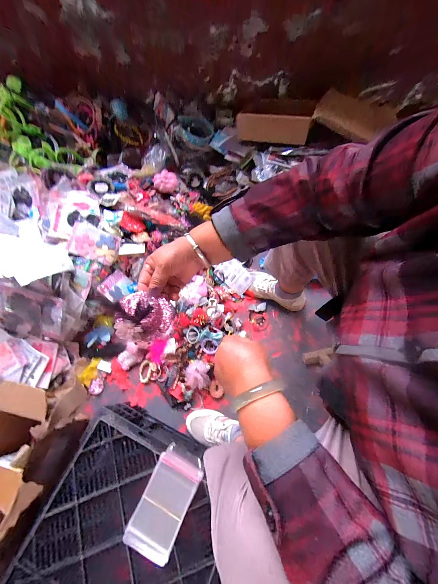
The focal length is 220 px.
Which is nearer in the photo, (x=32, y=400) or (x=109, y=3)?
(x=32, y=400)

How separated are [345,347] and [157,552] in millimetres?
546

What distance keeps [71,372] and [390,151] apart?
0.902 m

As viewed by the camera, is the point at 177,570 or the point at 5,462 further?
the point at 5,462

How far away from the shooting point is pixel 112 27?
951 millimetres

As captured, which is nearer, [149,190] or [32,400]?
[32,400]

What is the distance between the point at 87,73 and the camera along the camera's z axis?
3.888ft

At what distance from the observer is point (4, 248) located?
635mm

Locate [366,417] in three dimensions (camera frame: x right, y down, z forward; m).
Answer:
(0.142, 0.121, 0.213)

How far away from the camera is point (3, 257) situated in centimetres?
61.9

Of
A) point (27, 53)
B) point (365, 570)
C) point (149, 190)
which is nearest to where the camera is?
point (365, 570)

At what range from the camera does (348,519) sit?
7.73 inches

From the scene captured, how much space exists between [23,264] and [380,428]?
83.9cm

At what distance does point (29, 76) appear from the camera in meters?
1.154

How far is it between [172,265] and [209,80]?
1.238 metres

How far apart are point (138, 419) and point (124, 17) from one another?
1601mm

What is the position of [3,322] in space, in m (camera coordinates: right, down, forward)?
(-0.675, 0.095, 0.693)

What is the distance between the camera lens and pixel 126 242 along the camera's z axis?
759mm

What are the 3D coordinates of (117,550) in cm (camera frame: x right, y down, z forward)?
(-20.6, 52.3, 44.7)

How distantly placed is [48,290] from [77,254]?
13.5 centimetres

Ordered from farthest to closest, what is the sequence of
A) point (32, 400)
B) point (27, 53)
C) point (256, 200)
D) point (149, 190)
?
point (27, 53) → point (149, 190) → point (32, 400) → point (256, 200)

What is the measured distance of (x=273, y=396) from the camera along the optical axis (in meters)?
0.261

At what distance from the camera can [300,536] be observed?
19.4cm
